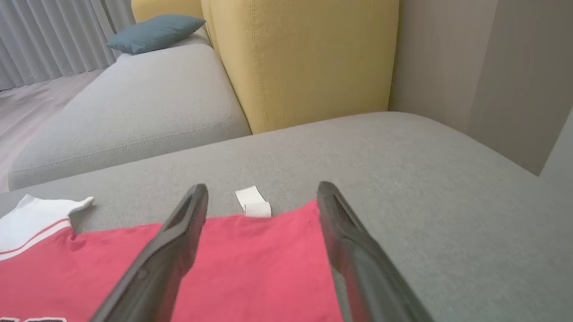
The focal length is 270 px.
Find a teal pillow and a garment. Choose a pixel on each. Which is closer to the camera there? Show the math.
Teal pillow: pixel (153, 34), depth ≈ 150.0 cm
Garment: pixel (12, 291), depth ≈ 24.0 cm
Compare the depths: 24.0 < 150.0
Closer: garment
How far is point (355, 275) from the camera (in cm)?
7.4
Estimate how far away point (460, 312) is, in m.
0.18
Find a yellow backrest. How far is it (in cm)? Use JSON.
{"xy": [301, 2], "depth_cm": 45.6}
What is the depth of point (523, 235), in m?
0.23
